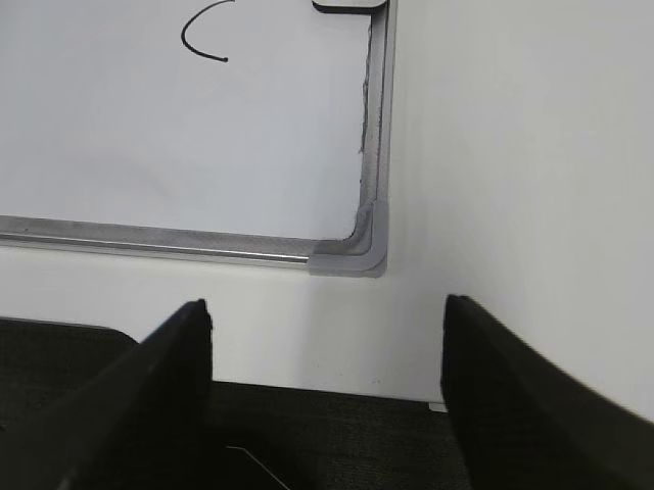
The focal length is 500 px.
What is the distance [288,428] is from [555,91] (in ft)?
2.75

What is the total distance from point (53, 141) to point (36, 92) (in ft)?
0.15

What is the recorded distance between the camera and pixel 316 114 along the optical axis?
34.5 cm

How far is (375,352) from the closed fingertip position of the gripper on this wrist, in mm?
186

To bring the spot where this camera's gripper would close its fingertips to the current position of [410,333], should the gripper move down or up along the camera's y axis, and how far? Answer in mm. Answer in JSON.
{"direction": "down", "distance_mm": 39}

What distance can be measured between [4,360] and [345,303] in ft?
3.46

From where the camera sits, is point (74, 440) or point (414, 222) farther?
point (414, 222)

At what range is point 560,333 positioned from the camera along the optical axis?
0.30 meters

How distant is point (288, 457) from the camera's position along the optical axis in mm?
970

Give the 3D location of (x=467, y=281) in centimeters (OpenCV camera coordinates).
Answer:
(8.5, 3.4, 30.9)

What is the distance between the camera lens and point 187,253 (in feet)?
1.03

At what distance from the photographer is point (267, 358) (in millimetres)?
300

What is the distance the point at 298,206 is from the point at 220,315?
0.275 ft

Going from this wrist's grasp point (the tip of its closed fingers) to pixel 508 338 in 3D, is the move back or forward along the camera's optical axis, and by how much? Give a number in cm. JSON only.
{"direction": "back", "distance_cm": 2.5}

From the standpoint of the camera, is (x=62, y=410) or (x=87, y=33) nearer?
(x=62, y=410)

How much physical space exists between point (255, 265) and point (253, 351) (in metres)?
0.05

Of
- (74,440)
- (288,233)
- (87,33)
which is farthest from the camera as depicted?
(87,33)

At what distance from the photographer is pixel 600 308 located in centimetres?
30.1

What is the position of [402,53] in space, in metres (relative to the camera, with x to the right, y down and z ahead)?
(0.053, -0.126, 0.367)

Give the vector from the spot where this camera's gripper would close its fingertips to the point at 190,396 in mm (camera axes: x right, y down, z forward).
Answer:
(-27, 10, -17)

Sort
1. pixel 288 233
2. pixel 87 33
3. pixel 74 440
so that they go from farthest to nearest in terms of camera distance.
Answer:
pixel 87 33
pixel 288 233
pixel 74 440

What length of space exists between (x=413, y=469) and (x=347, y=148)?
0.82 metres

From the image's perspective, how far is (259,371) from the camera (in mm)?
298

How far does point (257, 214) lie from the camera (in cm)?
32.1

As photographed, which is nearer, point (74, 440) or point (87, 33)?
point (74, 440)

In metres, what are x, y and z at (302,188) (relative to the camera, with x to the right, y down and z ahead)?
(-0.017, -0.025, 0.327)

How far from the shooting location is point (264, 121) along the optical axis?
0.34 meters
